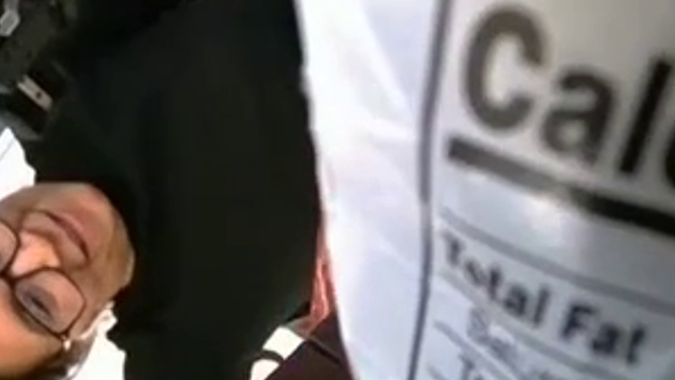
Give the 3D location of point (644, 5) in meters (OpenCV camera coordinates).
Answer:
(0.017, -0.010, 0.039)

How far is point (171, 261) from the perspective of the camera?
26.72 inches

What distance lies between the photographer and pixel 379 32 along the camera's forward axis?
48mm

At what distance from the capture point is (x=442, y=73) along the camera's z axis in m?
0.046

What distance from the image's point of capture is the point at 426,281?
5.5cm

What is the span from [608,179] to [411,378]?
0.025 meters

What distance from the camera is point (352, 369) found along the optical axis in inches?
2.64

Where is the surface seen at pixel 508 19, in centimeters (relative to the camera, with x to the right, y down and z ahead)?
(1.0, -1.0, 4.2)

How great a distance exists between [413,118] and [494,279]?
0.013 meters

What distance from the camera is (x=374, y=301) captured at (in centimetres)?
6.1

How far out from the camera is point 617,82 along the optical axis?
4.1 centimetres

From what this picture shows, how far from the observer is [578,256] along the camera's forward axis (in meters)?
0.047

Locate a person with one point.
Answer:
[121, 256]
